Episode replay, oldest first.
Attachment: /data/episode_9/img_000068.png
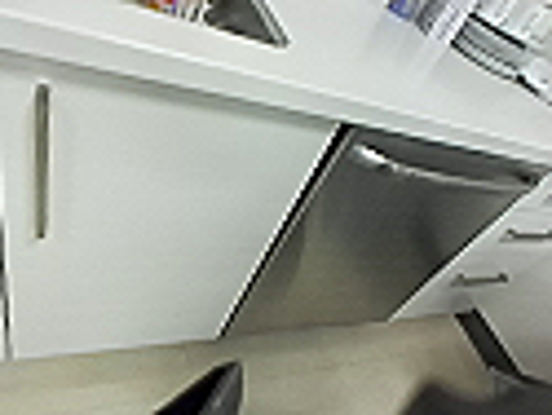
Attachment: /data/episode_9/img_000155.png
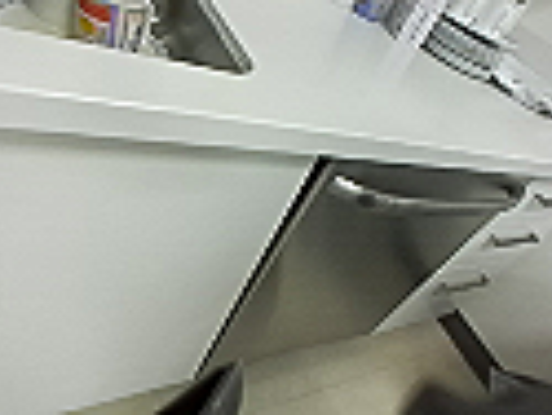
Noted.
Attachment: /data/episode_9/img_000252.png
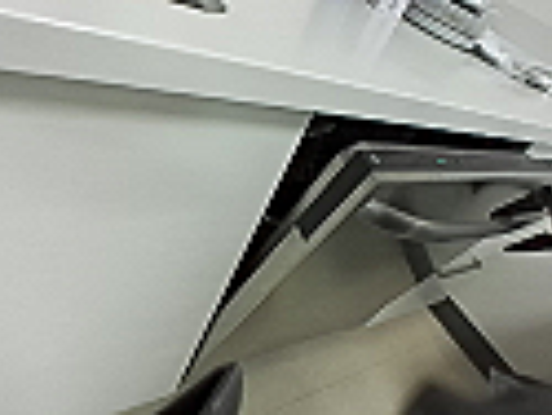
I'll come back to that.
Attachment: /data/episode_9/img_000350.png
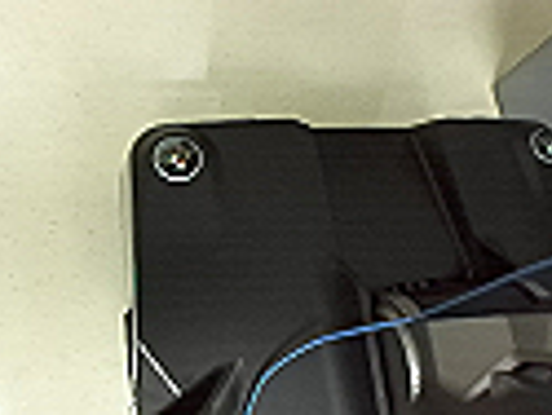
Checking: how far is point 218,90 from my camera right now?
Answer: Roughly 32.7 inches from the viewpoint.
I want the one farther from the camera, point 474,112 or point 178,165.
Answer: Point 474,112 sits farther back.
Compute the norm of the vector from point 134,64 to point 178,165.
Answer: It's about 17.7 inches.
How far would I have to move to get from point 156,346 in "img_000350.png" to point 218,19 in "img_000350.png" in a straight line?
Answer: That's roughly 28.2 inches.
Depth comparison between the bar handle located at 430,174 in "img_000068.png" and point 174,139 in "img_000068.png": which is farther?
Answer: the bar handle located at 430,174 in "img_000068.png"
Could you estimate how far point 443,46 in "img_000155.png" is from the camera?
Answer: Around 43.0 inches.
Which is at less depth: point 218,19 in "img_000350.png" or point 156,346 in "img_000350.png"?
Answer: Point 156,346 in "img_000350.png", by the look of it.
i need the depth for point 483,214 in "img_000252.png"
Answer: Close to 25.4 inches.
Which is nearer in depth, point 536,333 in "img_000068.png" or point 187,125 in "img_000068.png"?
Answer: I'd say point 187,125 in "img_000068.png".
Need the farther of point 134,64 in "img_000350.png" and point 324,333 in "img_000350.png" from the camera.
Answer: Probably point 134,64 in "img_000350.png".
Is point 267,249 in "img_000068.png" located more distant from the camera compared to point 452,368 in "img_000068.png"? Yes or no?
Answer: No.
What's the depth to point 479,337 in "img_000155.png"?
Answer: It's about 59.7 inches away.
